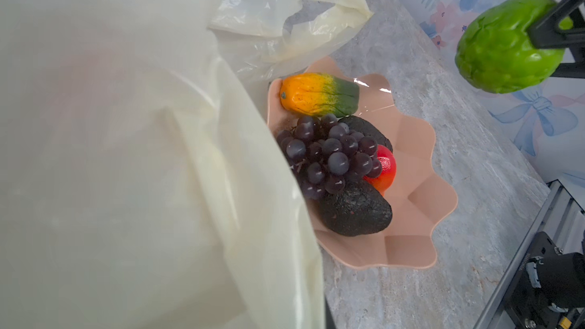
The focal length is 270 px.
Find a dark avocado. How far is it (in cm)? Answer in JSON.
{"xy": [355, 213], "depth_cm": 26.2}
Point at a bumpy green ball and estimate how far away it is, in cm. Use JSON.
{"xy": [499, 60], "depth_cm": 19.7}
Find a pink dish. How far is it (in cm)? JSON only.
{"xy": [421, 196], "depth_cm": 35.1}
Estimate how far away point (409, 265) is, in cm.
25.8
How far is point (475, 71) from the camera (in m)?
0.211
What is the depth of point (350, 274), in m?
0.295
